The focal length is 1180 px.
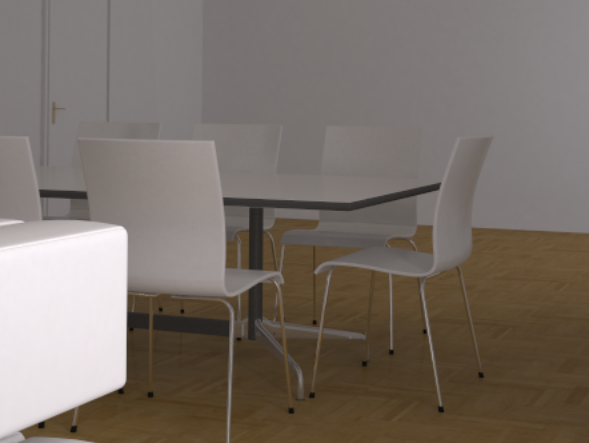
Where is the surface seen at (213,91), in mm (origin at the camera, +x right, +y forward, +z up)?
(-730, 10661, 1175)

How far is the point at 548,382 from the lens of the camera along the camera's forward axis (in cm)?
449

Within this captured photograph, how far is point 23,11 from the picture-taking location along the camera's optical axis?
8.22m

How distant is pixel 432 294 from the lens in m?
6.48

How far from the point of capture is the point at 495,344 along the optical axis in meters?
5.16

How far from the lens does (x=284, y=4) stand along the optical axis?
10.3m

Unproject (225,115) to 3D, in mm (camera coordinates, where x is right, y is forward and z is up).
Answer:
(-618, 10634, 955)

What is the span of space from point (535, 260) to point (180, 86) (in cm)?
389

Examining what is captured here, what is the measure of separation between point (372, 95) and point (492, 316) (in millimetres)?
4528

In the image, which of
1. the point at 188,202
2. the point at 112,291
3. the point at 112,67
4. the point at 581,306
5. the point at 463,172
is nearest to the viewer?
the point at 112,291

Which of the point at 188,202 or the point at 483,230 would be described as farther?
the point at 483,230

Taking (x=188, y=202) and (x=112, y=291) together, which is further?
(x=188, y=202)

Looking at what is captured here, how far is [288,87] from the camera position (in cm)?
1037

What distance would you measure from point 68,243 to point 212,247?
1.87 m

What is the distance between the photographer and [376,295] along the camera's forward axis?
253 inches

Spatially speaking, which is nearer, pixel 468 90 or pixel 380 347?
pixel 380 347

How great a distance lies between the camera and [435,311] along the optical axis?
5.95 metres

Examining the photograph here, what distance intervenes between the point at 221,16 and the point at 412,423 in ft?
23.5

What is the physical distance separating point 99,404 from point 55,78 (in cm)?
484

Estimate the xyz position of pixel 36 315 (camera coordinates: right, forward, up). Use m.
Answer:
(-0.36, 1.69, -0.13)

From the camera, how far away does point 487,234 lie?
9346mm

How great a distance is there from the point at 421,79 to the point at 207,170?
6546 millimetres

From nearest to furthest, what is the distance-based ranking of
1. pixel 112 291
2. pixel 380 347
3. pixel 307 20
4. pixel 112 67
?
pixel 112 291
pixel 380 347
pixel 112 67
pixel 307 20
